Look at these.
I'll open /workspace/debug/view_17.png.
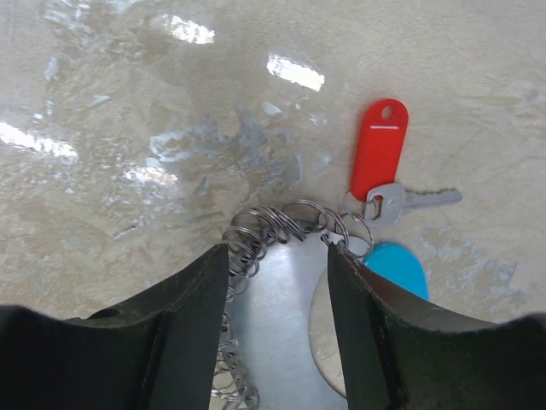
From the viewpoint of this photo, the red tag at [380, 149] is 0.15 m away.
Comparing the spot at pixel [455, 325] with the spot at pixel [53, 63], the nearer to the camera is the spot at pixel [455, 325].
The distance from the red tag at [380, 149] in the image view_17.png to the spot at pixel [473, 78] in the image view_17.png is 0.05 m.
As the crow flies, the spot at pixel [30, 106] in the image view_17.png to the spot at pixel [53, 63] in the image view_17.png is 0.02 m.
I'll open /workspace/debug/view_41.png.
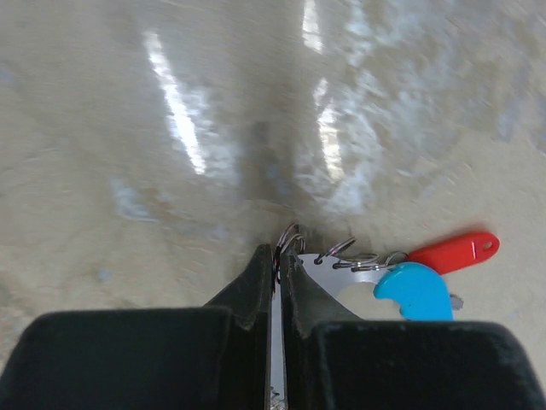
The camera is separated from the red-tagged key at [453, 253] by 0.17 m.
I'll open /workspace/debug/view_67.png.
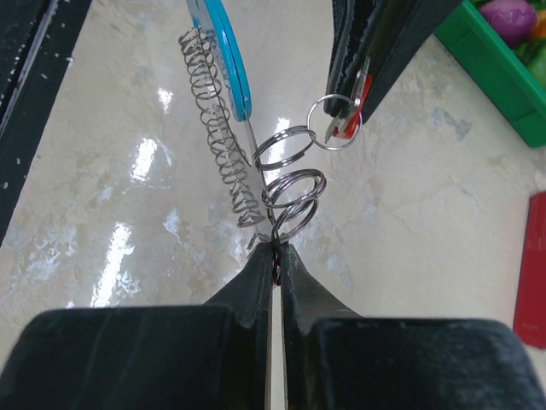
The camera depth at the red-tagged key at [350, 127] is 0.12 m.
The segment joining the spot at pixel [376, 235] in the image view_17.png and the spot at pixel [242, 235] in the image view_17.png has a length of 0.07 m.
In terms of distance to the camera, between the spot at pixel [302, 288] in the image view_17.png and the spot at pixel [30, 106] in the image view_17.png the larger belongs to the spot at pixel [302, 288] in the image view_17.png.
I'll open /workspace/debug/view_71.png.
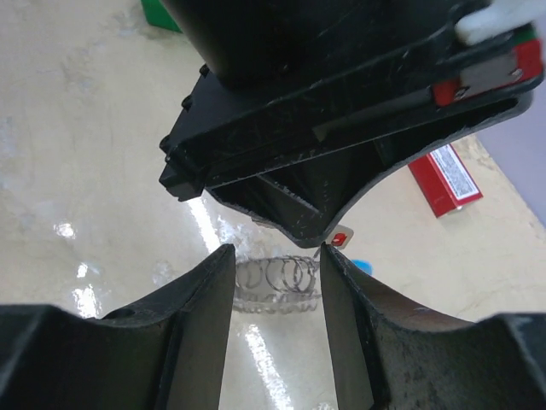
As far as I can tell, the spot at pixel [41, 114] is 0.42 m from the camera.
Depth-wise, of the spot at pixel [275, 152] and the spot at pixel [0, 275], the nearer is the spot at pixel [275, 152].
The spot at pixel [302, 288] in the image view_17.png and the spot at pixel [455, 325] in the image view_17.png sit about 0.12 m from each other.
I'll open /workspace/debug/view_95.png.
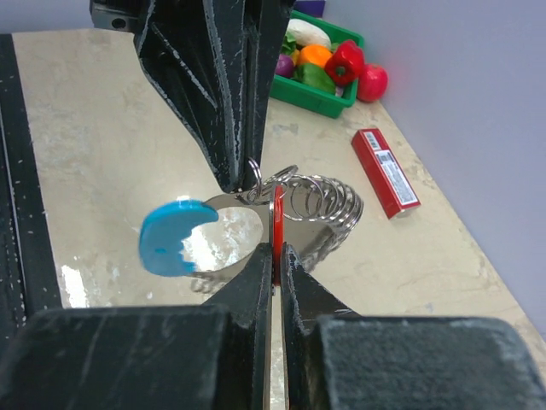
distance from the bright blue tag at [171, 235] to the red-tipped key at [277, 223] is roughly 0.05 m
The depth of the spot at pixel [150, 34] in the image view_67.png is 0.36 m.
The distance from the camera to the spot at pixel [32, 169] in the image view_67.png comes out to 0.32 m.
